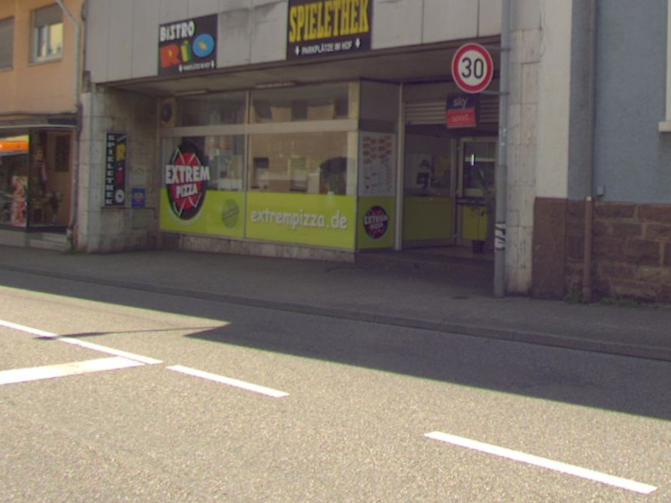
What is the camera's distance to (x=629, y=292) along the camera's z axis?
9.43 metres

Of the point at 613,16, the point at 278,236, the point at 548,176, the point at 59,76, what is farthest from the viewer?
the point at 59,76

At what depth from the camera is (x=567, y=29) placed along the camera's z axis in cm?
989

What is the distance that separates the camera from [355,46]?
1268 centimetres

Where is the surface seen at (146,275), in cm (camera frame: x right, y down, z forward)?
(-326, 37, 1580)

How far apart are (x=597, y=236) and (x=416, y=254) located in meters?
5.93

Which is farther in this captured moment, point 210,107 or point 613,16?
point 210,107

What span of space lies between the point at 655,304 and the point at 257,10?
865cm

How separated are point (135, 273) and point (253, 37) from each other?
15.4 ft

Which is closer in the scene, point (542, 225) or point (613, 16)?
point (613, 16)

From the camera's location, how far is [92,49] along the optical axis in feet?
63.2

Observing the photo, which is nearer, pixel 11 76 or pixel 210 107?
pixel 210 107

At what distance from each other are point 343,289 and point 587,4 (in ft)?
17.0

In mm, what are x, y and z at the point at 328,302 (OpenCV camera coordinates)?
(-60, 629, 11314)

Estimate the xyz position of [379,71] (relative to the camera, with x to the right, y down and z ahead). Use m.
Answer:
(0.73, -2.88, 13.97)

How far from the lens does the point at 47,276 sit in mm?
16650

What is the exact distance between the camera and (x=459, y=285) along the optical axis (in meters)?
12.2

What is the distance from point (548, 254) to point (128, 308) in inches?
219

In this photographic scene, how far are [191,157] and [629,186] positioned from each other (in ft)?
37.8

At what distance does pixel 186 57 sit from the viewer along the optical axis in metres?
16.4

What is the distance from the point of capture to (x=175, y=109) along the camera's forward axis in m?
19.5

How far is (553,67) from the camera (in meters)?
10.1

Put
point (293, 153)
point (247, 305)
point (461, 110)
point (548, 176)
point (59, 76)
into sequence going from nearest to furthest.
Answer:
point (548, 176), point (247, 305), point (461, 110), point (293, 153), point (59, 76)
